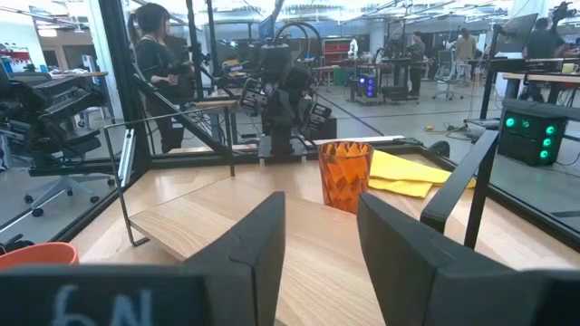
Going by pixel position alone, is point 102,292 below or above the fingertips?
In the picture, point 102,292 is below the fingertips.
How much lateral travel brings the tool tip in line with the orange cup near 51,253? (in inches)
Just about 9.0 in left.
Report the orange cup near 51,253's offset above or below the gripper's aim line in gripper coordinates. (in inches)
You'd move 4.6 in down.
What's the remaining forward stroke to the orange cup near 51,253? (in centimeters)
Estimated 12.8 cm.
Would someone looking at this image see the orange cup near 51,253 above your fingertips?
No.
